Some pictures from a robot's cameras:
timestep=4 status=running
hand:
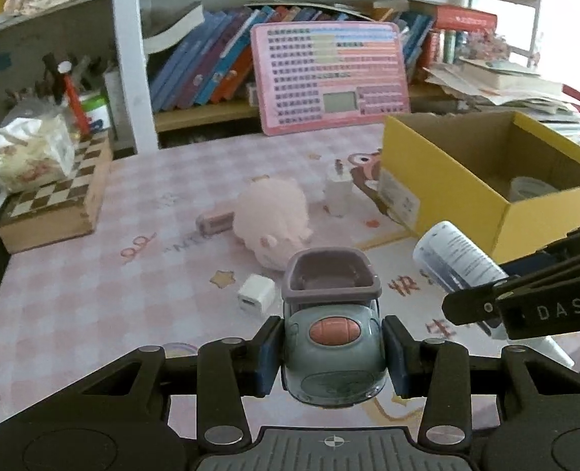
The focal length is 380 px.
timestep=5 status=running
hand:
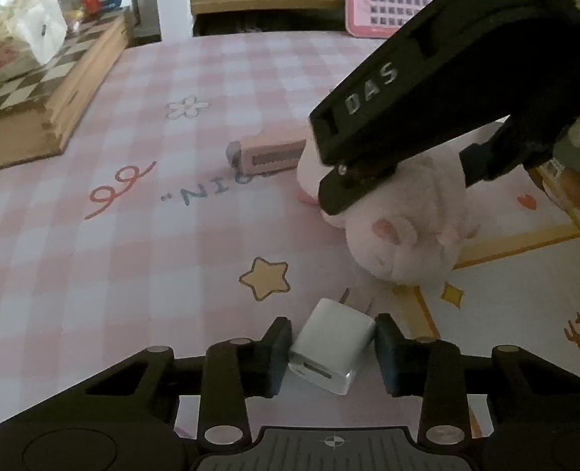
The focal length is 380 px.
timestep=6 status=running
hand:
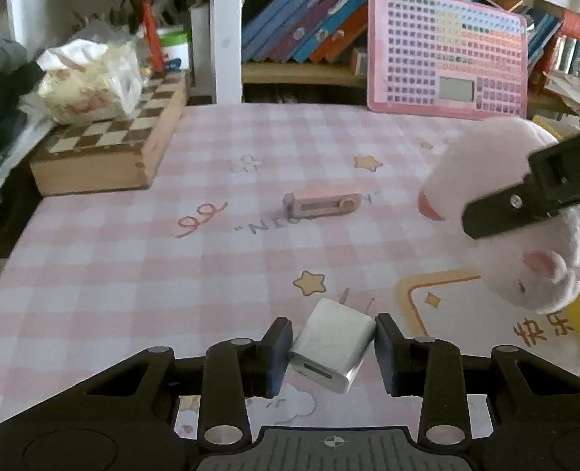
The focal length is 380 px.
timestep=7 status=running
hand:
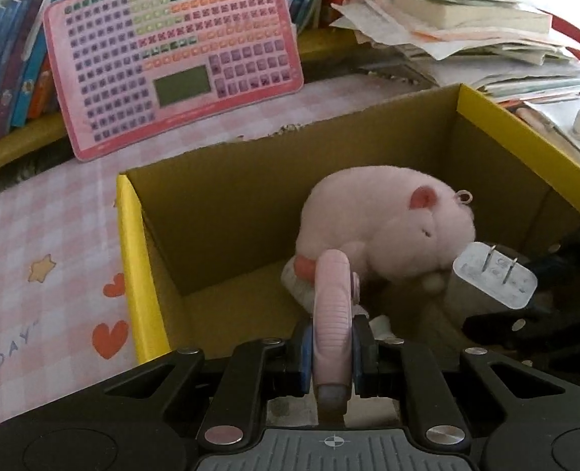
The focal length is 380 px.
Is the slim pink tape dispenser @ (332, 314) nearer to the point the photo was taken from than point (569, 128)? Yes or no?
yes

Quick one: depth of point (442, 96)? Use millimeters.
236 millimetres

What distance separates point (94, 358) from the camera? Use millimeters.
245 millimetres

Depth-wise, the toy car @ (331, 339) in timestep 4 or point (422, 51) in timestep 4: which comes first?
the toy car @ (331, 339) in timestep 4

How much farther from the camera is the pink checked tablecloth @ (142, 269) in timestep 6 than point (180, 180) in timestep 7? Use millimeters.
92 millimetres

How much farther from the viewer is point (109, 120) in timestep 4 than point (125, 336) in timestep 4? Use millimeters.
331 millimetres

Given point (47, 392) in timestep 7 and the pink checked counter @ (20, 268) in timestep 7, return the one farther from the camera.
the pink checked counter @ (20, 268) in timestep 7

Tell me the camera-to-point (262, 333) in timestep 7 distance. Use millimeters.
251 millimetres

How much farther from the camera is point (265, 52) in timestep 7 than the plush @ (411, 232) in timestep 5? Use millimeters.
308 millimetres

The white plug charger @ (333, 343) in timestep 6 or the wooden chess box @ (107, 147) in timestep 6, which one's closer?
the white plug charger

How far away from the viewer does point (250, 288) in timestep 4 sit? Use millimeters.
338 millimetres

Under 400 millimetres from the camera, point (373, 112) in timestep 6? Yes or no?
no

